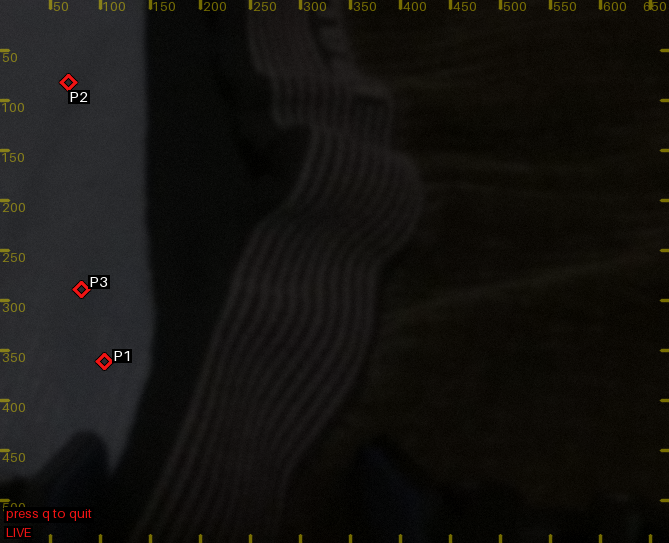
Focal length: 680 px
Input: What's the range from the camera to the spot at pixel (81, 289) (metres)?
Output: 0.188 metres
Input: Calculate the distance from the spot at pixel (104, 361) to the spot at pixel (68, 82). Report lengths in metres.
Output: 0.098 metres
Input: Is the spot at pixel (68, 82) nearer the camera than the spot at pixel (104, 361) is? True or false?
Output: false
